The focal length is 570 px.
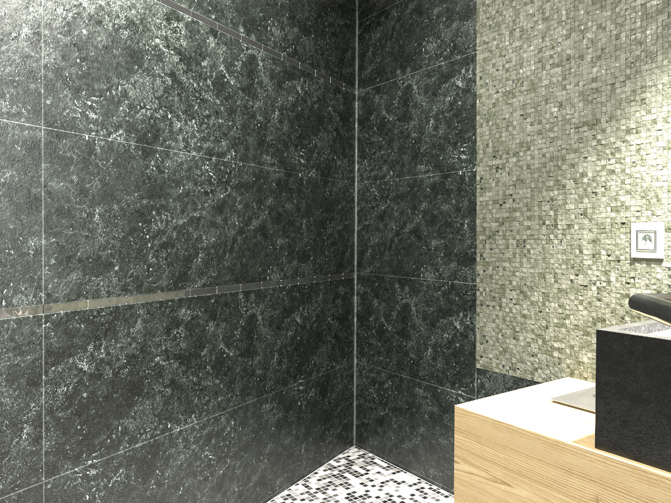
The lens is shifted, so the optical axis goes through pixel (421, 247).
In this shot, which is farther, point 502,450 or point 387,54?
point 387,54

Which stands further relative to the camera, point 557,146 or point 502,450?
point 557,146

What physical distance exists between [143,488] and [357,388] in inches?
61.0

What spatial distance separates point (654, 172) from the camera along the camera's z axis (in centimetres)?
206

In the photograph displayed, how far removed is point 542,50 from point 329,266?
1636mm

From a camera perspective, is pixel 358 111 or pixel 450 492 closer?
pixel 450 492

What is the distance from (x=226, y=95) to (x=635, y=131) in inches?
66.8

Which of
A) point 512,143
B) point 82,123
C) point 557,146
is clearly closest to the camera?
point 82,123

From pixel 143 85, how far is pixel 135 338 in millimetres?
923

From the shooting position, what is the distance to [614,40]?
7.16ft

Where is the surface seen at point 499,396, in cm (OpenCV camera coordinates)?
(28, 53, 205)

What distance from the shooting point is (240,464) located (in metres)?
2.60

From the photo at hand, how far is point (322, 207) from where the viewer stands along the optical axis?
10.5 feet

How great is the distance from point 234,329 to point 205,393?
30 cm

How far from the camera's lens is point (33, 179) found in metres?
1.74

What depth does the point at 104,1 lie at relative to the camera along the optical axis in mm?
1946

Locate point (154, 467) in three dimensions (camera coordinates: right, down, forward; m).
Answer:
(-1.01, 0.83, 2.16)

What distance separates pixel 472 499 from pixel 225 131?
1.78 metres

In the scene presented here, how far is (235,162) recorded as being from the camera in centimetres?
255

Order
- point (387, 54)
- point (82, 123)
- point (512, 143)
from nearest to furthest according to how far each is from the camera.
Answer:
point (82, 123) → point (512, 143) → point (387, 54)

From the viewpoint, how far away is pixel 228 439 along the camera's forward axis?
2.53 m

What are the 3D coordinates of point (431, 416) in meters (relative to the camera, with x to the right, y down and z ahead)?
(0.05, 0.89, 3.00)

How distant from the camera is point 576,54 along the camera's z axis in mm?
2310
